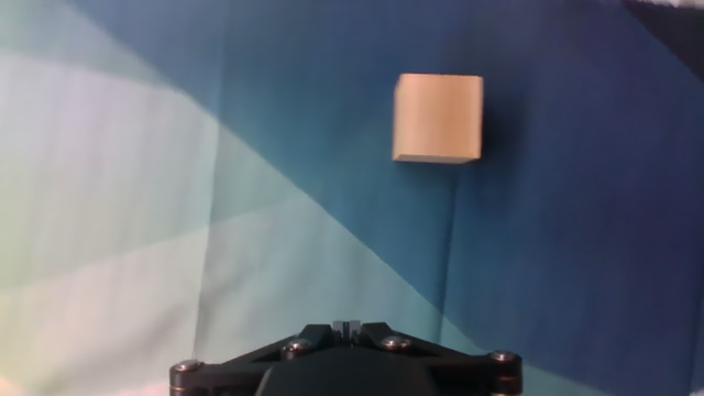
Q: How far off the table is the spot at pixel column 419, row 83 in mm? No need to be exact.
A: 58
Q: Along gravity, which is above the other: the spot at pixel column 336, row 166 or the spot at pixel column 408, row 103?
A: spot at pixel column 408, row 103
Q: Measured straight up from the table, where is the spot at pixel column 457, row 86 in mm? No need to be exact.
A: 59
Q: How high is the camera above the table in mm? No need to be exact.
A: 430
